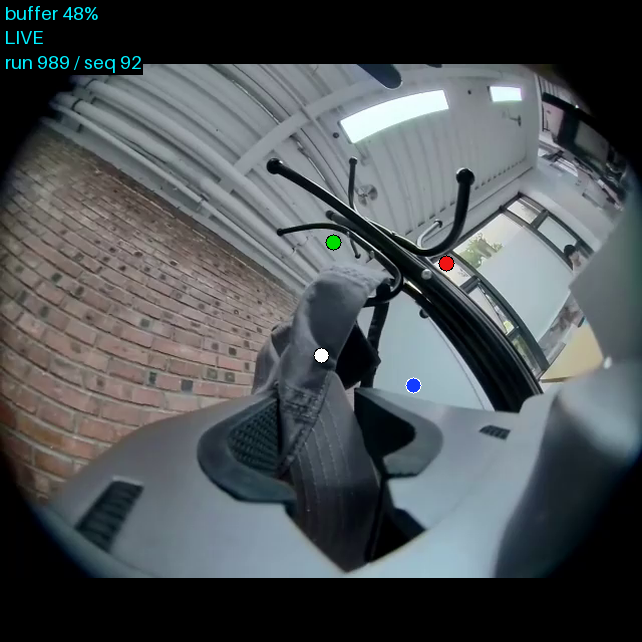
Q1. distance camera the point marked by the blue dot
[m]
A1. 1.36 m

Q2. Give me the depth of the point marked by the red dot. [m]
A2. 1.90 m

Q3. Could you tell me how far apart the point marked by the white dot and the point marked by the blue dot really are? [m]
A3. 1.74 m

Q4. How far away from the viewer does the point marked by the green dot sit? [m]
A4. 1.72 m

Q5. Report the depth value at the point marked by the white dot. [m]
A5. 0.08 m

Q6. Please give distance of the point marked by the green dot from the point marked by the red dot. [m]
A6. 1.82 m

